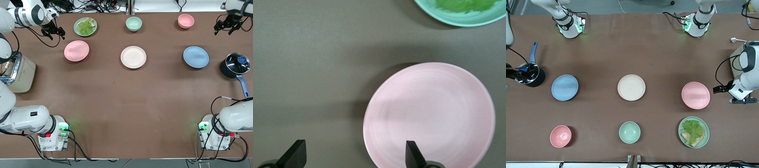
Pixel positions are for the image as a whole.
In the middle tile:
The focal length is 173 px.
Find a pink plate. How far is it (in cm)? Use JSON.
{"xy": [429, 119], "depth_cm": 28.1}
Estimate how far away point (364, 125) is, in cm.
25.5
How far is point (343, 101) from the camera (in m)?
0.27
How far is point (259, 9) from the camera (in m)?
0.24
